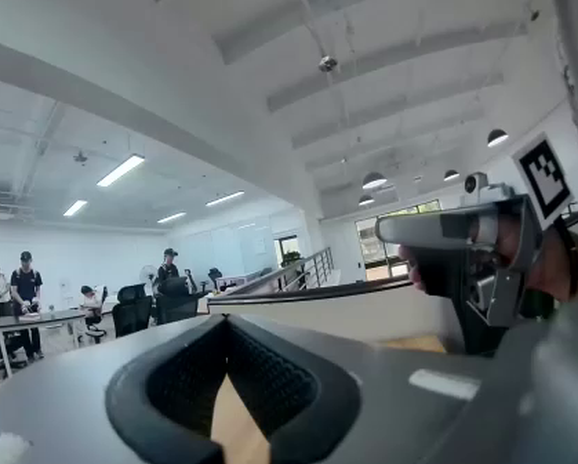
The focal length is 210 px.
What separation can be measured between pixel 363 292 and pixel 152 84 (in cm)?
169.8

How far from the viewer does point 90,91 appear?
1.884ft

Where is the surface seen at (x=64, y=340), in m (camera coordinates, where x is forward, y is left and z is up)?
(2.338, 4.218, -2.369)

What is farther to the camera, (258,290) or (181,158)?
(181,158)

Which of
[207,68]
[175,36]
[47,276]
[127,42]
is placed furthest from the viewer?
[47,276]

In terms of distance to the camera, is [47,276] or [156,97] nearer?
[156,97]

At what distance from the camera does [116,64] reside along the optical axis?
661mm

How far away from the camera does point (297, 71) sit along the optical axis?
284.9cm

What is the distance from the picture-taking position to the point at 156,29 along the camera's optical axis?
0.960m

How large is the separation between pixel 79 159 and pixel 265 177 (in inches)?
102.84

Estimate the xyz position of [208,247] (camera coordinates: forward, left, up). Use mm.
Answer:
(6393, 2564, -548)

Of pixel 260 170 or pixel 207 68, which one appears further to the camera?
pixel 260 170

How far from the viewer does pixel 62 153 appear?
2.162 metres

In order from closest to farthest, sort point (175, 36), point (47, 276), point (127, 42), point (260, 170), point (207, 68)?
point (127, 42)
point (175, 36)
point (207, 68)
point (260, 170)
point (47, 276)

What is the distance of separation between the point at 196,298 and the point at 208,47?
273.1 cm

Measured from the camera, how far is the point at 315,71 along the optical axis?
2.944 meters

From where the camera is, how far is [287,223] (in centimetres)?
628.0

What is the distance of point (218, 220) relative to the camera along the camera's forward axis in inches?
253.94

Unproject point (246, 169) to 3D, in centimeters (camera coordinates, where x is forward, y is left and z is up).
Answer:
(215.7, 44.5, 68.4)

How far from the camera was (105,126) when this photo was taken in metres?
2.232

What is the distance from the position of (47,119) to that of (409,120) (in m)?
7.281

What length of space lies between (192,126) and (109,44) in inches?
30.82

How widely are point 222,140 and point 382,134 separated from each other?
4.957 meters
